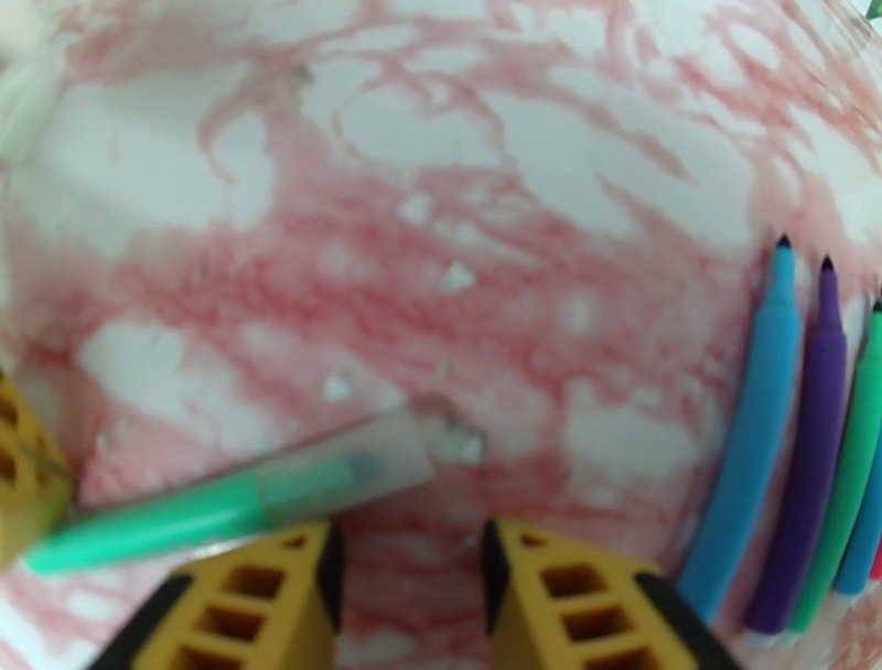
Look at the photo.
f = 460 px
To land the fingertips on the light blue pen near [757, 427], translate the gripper 8.4 centimetres right, 2.0 centimetres up and 0.8 centimetres forward.
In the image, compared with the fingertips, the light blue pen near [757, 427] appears higher.
